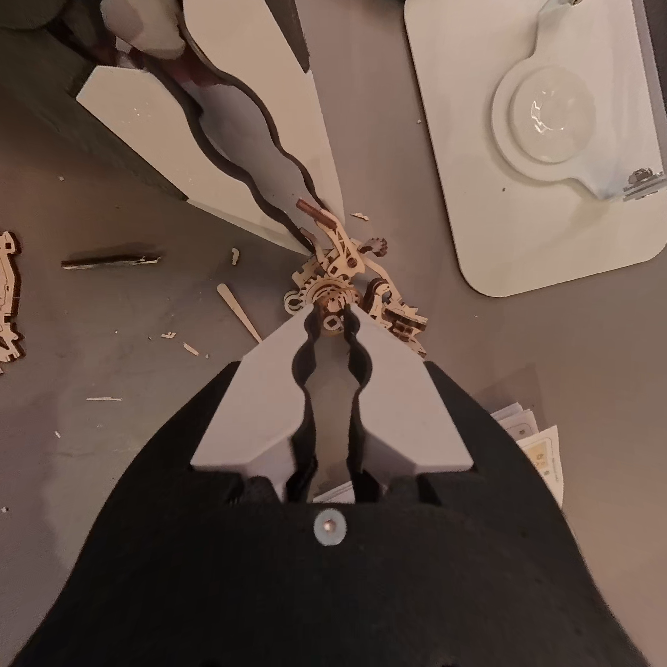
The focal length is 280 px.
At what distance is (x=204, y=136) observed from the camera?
11.6 cm

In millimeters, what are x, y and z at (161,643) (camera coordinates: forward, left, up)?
(38, 23, -42)

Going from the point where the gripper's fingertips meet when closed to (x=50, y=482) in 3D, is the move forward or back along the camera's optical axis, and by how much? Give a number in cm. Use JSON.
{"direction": "forward", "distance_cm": 2.8}

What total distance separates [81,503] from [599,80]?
1.511 ft

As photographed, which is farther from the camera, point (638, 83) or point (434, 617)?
point (638, 83)

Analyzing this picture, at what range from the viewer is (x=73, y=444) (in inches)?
7.14

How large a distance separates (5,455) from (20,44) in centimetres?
22.2

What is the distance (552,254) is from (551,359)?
76 mm

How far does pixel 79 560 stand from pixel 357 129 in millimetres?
239

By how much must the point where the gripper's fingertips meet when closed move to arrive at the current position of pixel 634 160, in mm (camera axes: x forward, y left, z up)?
(52, -220, 112)

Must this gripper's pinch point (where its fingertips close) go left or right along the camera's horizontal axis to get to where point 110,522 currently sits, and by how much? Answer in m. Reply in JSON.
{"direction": "left", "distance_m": 0.043}

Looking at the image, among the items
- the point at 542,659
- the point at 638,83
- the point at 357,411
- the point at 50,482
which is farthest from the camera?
the point at 638,83

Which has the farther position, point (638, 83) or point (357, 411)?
point (638, 83)

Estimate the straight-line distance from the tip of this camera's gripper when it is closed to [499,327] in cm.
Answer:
13.3

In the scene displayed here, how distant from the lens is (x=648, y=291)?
214 millimetres

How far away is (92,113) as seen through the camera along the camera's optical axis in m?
0.094

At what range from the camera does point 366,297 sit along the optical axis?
0.159m

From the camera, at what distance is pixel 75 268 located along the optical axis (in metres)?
0.178

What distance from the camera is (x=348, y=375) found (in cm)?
19.7

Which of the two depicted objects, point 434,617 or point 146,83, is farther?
point 146,83

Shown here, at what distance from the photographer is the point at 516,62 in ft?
0.647

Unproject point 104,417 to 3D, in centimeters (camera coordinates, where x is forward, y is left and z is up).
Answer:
(18.3, 15.0, -5.5)

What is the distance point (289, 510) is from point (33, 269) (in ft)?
0.763

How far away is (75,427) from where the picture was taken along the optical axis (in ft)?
0.595

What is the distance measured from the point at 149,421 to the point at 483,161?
11.44 inches

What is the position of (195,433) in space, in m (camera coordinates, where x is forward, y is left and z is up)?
(0.070, 0.034, -0.025)

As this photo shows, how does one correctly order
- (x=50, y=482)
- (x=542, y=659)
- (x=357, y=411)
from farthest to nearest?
(x=50, y=482) > (x=357, y=411) > (x=542, y=659)
